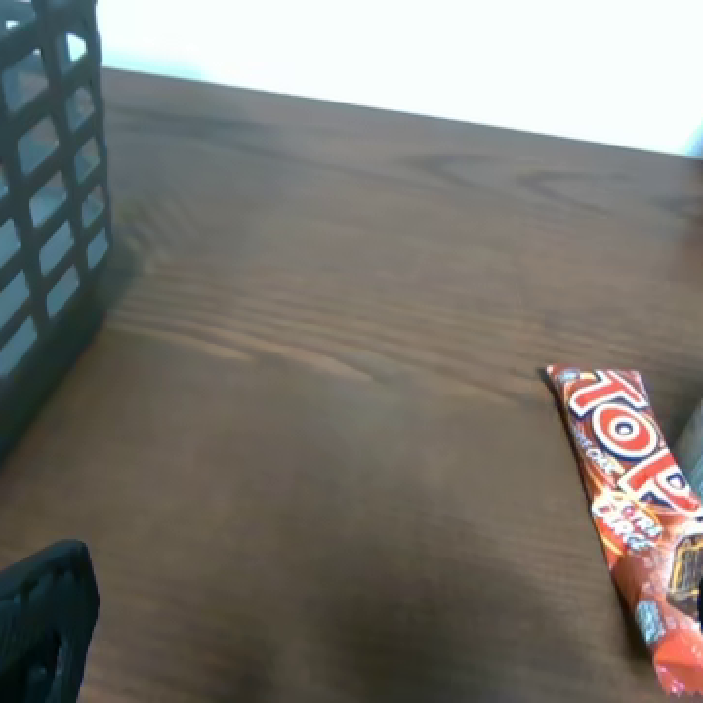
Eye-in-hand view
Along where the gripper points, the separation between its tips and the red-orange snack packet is 11.6 cm.
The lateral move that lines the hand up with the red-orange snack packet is 10.4 cm to the right.
